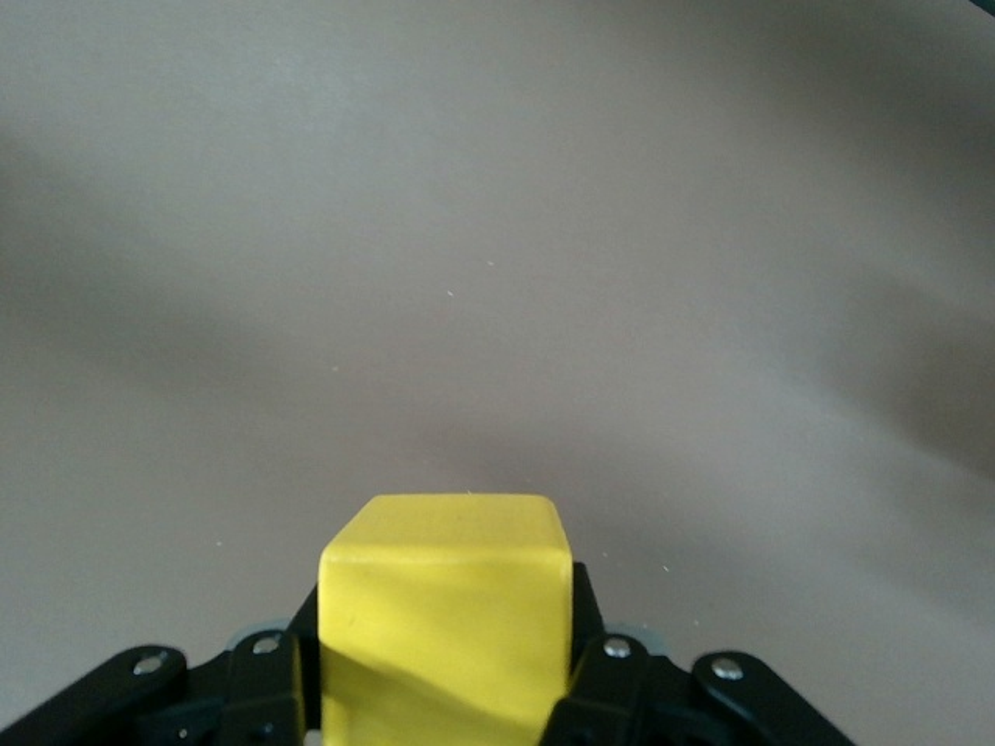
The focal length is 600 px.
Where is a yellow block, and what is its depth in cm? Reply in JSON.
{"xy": [443, 589], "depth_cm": 11.4}
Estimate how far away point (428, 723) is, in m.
0.114
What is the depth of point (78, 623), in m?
0.444
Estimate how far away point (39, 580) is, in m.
0.438
